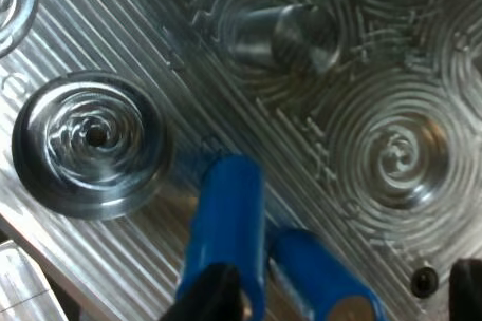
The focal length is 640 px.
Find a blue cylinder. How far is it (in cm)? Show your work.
Location: (228, 223)
Edges: (188, 246), (263, 246)
Apparent size = 263 - 188 = 75 px
True size ~ 1.8 cm
Depth = focal length * true size / apparent size = 640 * 1.8 / 75 = 15.4 cm
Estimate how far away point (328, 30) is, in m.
0.145
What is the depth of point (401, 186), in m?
0.204
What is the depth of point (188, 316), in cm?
8.5
